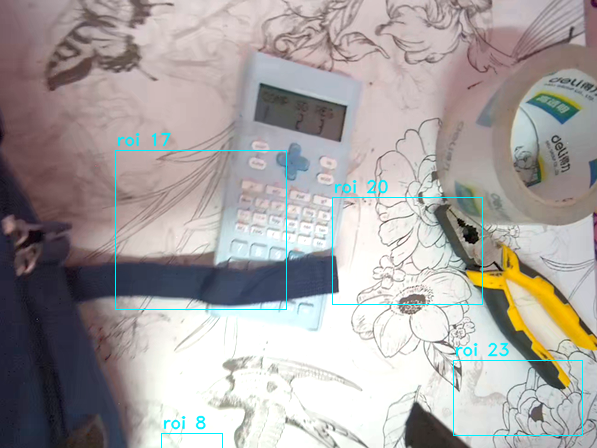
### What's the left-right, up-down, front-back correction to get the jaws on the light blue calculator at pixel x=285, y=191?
0.8 inches right, 1.2 inches up, 5.4 inches forward

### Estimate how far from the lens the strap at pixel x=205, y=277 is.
About 8.1 inches

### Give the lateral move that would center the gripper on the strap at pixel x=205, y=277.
1.2 inches left

